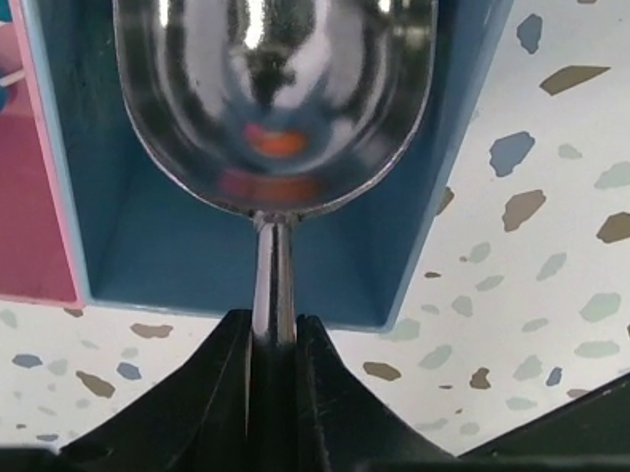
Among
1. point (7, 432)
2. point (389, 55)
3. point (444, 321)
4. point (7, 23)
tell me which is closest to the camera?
point (389, 55)

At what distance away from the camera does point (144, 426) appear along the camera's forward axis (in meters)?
0.082

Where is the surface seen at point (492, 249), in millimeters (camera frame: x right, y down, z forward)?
(66, 5, 233)

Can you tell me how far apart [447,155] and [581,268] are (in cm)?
15.1

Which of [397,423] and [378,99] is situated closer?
[397,423]

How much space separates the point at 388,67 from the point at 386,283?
0.051 meters

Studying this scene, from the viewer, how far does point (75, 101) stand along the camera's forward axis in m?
0.111

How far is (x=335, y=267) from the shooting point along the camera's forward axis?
6.01 inches

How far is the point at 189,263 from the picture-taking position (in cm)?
15.4

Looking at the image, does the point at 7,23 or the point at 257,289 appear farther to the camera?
the point at 7,23

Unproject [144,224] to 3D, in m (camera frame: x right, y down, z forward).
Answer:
(-0.043, -0.003, 0.155)

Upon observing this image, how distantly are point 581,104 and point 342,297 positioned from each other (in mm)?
98

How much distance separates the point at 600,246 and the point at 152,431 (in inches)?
7.68

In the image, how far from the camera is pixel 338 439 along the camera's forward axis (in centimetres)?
8.1

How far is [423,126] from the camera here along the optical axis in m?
0.118

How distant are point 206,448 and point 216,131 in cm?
6.6

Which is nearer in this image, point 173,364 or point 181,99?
point 181,99

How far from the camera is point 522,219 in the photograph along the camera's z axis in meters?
0.221

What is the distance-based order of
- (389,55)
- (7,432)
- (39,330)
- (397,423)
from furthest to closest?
(7,432)
(39,330)
(389,55)
(397,423)

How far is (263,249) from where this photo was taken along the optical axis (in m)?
0.124

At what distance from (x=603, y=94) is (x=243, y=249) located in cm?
11.5

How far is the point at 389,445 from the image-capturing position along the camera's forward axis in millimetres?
79

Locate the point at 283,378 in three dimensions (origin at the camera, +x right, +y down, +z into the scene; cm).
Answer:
(-0.6, 2.7, 11.7)
